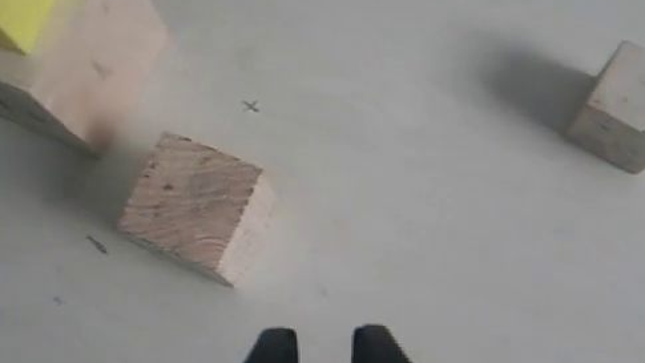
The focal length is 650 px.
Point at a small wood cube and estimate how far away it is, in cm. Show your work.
Location: (200, 205)
Edges: (176, 258), (227, 154)
Size in the image = √((227 − 176)² + (258 − 154)²) = 116 px
Actual size ≈ 5.0 cm
Distance = focal length × actual size ÷ size in the image = 650 × 5.0 ÷ 116 = 28.0 cm
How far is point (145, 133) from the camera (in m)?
0.346
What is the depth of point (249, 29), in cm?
36.1
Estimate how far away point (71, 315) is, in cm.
32.1
